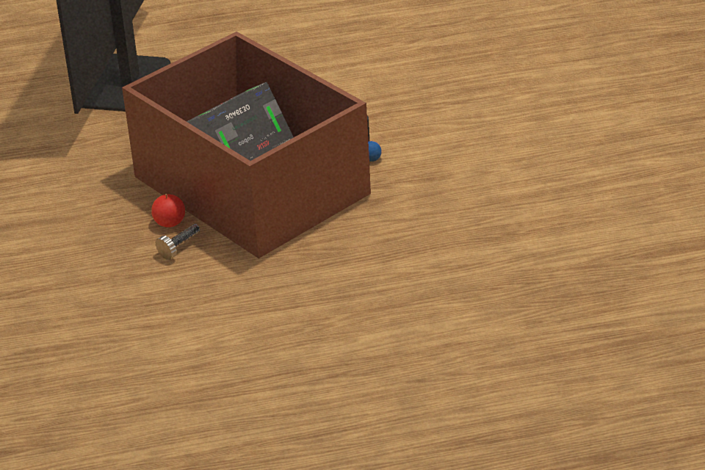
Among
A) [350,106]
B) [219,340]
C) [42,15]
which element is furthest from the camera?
[42,15]

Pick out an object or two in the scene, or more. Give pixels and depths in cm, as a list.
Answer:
- bolt (170, 244): 359.9 cm
- monitor (95, 48): 393.8 cm

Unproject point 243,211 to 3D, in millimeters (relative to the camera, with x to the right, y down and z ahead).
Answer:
(-211, -45, 3580)

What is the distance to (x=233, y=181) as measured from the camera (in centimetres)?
355.7

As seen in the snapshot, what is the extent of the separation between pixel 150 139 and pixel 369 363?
72.0 centimetres

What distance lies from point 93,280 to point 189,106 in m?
0.480

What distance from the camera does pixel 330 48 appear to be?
4236 millimetres

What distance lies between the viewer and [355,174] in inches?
146.11

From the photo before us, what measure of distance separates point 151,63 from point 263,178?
783mm

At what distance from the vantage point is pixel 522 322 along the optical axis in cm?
342.5

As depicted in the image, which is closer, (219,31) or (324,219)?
(324,219)

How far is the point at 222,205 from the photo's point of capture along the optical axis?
3.630m

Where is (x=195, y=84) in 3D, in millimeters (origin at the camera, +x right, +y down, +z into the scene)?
(-326, -312, 3851)

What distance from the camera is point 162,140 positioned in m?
3.698

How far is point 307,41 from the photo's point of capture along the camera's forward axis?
4264 millimetres

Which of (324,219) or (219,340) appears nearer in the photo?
(219,340)

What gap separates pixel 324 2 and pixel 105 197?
2.891ft

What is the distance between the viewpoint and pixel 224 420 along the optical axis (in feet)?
10.661
